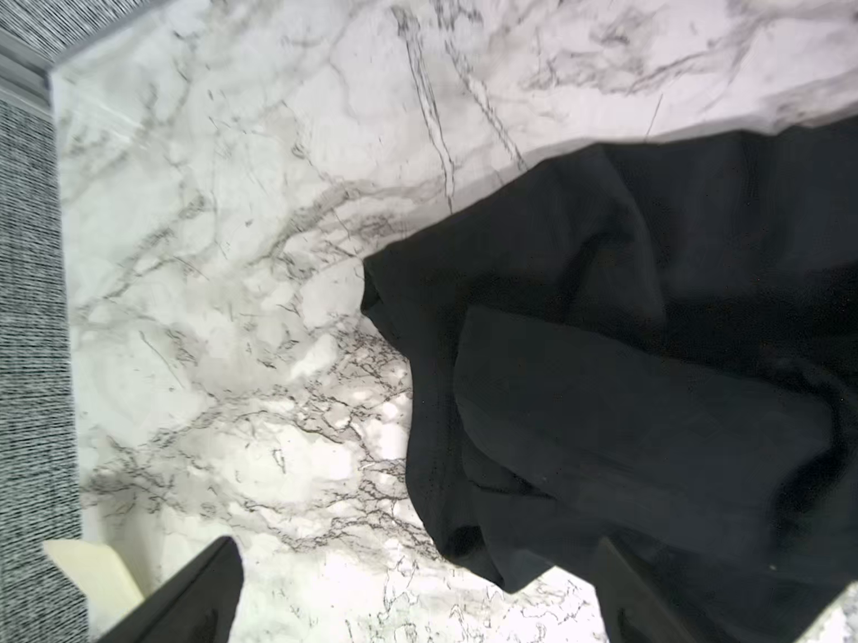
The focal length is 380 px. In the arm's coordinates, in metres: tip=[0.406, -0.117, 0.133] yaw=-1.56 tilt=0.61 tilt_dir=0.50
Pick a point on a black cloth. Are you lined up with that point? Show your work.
Black cloth: at (664, 324)
Going straight down, the gripper lands at: (472, 465)
Gap right in the image ≈ 0.090 m
Gap up in the image ≈ 0.063 m
Image right, in the arm's axes = (cos(yaw), sin(yaw)) = (cos(-1.56), sin(-1.56)) = (0.011, -1.000)
Image up, in the arm's axes = (-sin(yaw), cos(yaw)) = (1.000, 0.011)
Move = gap right × image right + gap up × image up = 0.090 × (0.011, -1.000) + 0.063 × (1.000, 0.011) = (0.064, -0.089) m
Goal = tip + move = (0.406, -0.117) + (0.064, -0.089) = (0.470, -0.206) m
Length of the move = √(0.064² + (-0.089)²) = 0.110 m
Lined up (within 0.02 m)? 0.110 ≥ 0.02, so no
